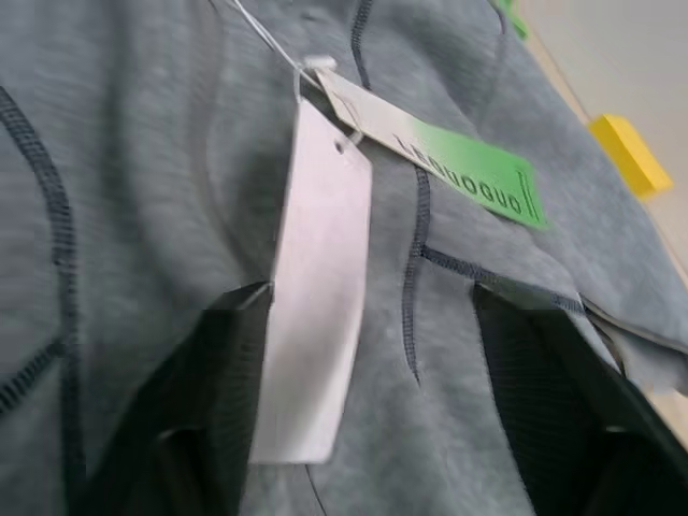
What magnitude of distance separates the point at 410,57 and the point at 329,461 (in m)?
0.20

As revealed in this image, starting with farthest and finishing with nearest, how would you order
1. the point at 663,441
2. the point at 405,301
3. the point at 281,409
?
the point at 405,301
the point at 281,409
the point at 663,441

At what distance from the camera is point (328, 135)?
0.436 feet

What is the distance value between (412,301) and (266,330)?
8.2 cm

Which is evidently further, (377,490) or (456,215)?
(456,215)

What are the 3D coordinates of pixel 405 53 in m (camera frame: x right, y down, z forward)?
(0.036, -0.108, 0.222)

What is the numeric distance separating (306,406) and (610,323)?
0.21 meters

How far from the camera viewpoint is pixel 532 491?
7.3 centimetres

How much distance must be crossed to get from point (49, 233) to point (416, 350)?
0.12 meters

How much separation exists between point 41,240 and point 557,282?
0.18 m

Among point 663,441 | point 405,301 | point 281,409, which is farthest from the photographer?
point 405,301

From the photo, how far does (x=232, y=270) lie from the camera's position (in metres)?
0.12

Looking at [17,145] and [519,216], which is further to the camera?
[519,216]

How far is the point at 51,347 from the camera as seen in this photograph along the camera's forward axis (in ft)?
0.34

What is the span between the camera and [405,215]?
164 millimetres

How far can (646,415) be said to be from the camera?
0.197 ft

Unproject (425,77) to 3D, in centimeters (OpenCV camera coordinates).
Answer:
(4.6, -9.5, 22.3)

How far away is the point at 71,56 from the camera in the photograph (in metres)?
0.13

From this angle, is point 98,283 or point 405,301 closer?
point 98,283

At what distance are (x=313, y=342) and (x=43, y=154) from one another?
0.305ft

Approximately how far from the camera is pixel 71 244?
0.373ft

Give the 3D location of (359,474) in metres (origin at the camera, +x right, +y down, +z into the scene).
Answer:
(0.006, 0.062, 0.121)

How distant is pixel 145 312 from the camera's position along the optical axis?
113mm
